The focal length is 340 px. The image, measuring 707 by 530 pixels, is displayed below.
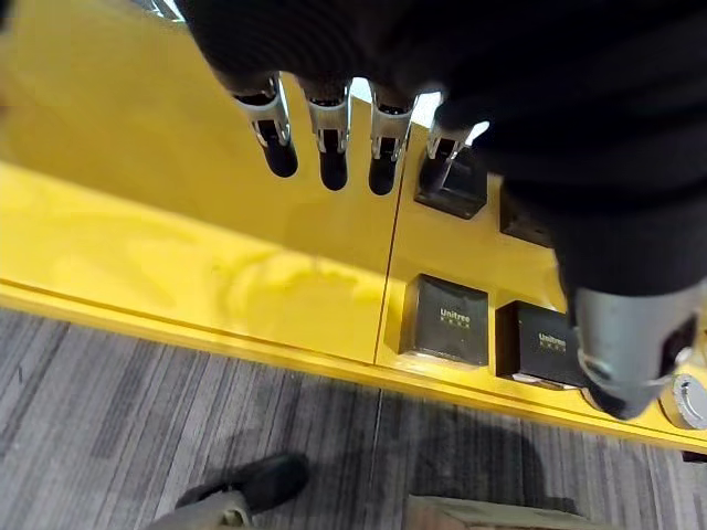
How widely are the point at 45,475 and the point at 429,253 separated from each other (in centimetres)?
56.2

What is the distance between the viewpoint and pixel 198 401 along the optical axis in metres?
0.50

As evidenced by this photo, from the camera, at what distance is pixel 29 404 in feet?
1.44

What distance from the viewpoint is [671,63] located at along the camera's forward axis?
0.04m

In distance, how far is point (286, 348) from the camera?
0.37 m

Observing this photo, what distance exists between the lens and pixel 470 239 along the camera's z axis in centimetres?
50.6

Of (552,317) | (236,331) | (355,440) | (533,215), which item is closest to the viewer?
(533,215)

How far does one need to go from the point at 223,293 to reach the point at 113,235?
0.412 feet

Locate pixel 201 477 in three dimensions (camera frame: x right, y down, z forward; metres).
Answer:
(-0.218, 0.264, 0.472)

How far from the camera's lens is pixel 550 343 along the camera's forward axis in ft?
1.42

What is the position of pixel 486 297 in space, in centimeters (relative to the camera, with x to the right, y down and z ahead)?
(16.0, 1.6, 43.8)

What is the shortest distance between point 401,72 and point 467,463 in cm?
65.5

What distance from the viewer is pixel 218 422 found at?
50.0cm

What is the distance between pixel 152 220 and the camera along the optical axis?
0.38 m

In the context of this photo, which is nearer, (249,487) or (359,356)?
(359,356)

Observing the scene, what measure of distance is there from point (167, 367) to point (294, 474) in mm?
244

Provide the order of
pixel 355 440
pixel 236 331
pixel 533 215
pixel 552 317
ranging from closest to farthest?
pixel 533 215
pixel 236 331
pixel 552 317
pixel 355 440

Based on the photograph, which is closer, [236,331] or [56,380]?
[236,331]

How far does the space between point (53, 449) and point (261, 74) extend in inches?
22.49

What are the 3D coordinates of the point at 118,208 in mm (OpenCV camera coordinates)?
(-260, -83, 371)

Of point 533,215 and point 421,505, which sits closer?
point 533,215

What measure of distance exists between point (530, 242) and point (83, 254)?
0.58 m

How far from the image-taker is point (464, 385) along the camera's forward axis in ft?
1.39
